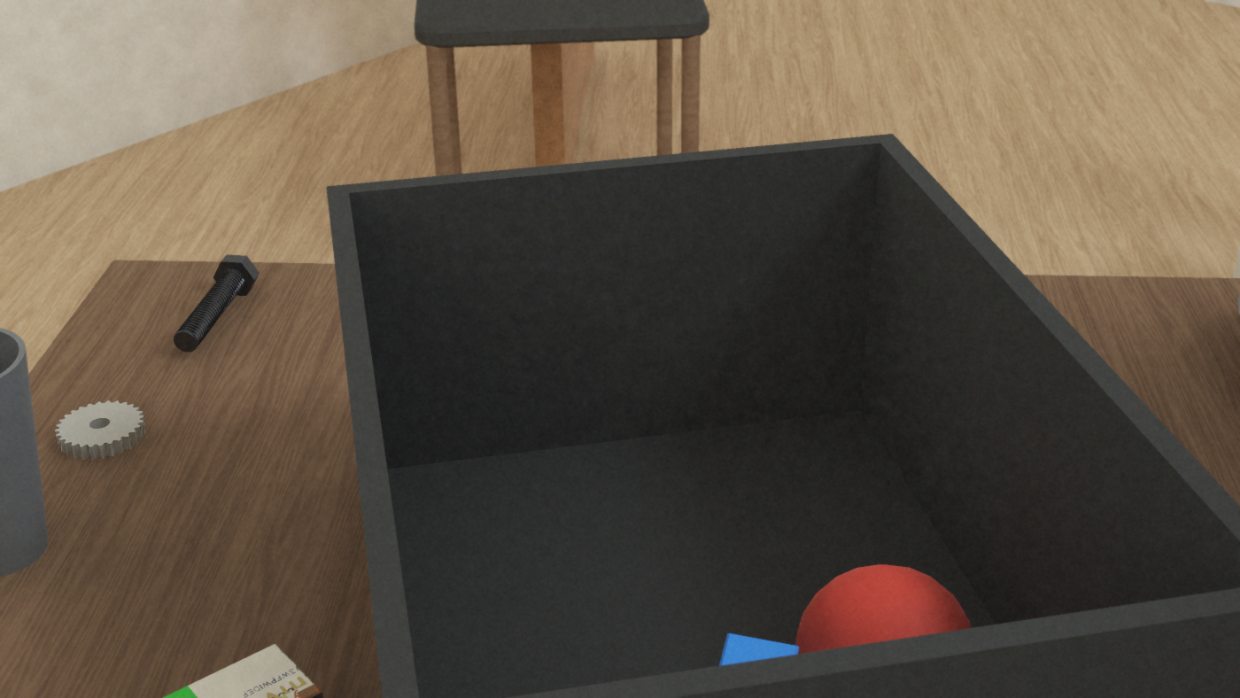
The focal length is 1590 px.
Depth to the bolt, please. 40.1 in.
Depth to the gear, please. 35.5 in.
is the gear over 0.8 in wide Yes.
